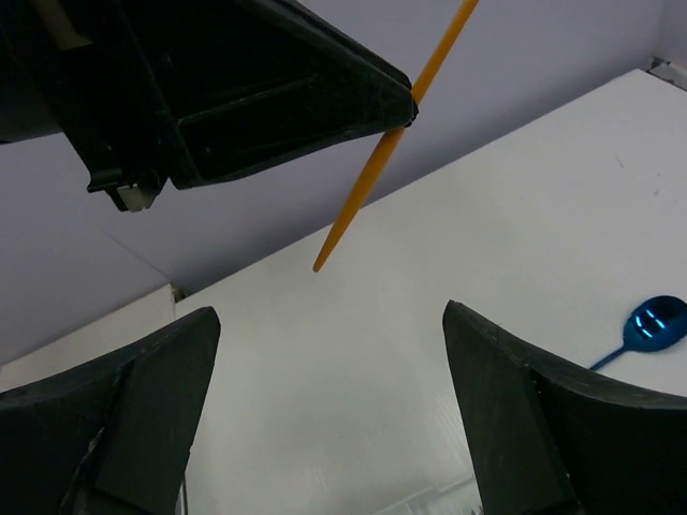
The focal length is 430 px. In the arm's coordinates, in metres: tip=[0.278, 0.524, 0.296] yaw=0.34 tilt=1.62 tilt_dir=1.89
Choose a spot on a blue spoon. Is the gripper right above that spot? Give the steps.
Blue spoon: at (657, 324)
Going straight down, the gripper lands at: (438, 497)
Error right in the picture ~ 0.199 m
Error up in the picture ~ 0.106 m
Picture right, in the arm's axes = (cos(yaw), sin(yaw)) = (cos(0.34), sin(0.34)) = (0.943, 0.333)
Picture up, in the arm's axes = (-sin(yaw), cos(yaw)) = (-0.333, 0.943)
Move = error right * picture right + error up * picture up = 0.199 * (0.943, 0.333) + 0.106 * (-0.333, 0.943) = (0.152, 0.166) m
New position = tip + move = (0.278, 0.524) + (0.152, 0.166) = (0.430, 0.690) m
Distance to move = sqrt(0.152**2 + 0.166**2) = 0.225 m
Lined up (within 0.02 m)? 0.225 >= 0.02, so no
